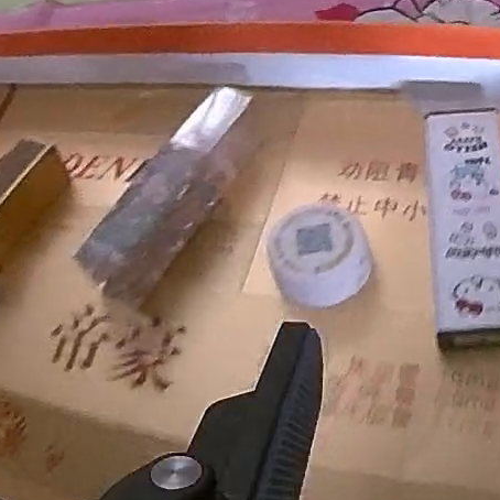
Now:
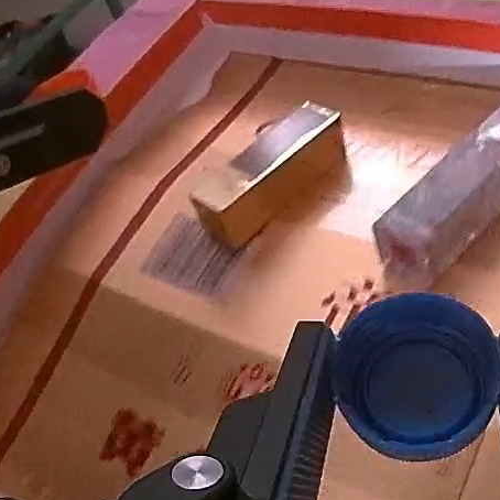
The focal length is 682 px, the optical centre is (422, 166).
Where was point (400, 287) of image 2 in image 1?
[113, 311]
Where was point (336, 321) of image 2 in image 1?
[64, 352]
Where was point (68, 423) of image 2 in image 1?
out of view
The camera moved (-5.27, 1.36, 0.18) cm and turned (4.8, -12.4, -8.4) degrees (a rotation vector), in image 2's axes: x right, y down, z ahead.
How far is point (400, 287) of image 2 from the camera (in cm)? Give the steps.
Match in image 1: (113, 311)
Lens distortion: too large to triangulate
Depth by eye ~ 20.7 cm
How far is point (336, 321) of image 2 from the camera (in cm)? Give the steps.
Match in image 1: (64, 352)
Lens distortion: too large to triangulate
Depth by eye ~ 20.2 cm
